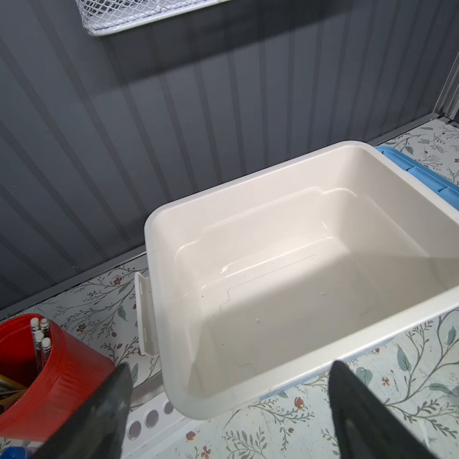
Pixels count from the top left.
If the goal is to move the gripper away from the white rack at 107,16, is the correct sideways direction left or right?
right
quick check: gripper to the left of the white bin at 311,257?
yes
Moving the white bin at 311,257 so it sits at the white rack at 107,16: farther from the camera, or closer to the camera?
closer
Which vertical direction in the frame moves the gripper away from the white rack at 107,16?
down
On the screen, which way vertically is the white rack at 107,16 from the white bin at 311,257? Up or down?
up
